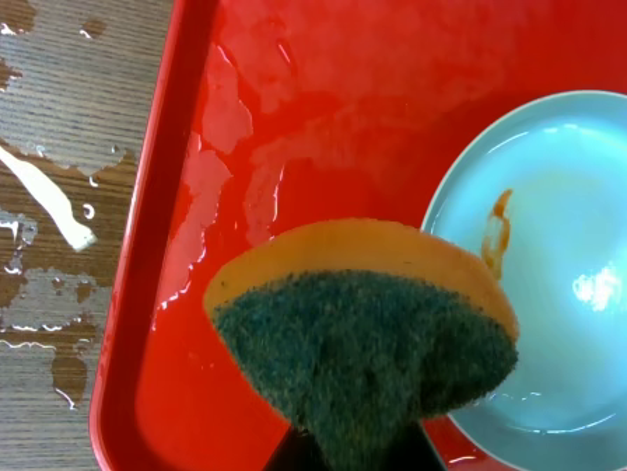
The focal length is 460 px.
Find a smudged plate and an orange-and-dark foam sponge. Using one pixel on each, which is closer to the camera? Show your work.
Smudged plate: at (587, 180), depth ≈ 23.2 cm
Orange-and-dark foam sponge: at (360, 313), depth ≈ 7.4 cm
Depths: 7.4 < 23.2
Closer: orange-and-dark foam sponge
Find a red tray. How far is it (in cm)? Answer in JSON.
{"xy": [328, 97], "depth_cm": 20.7}
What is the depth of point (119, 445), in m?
0.184
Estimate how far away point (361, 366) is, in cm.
7.3
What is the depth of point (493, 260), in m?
0.223
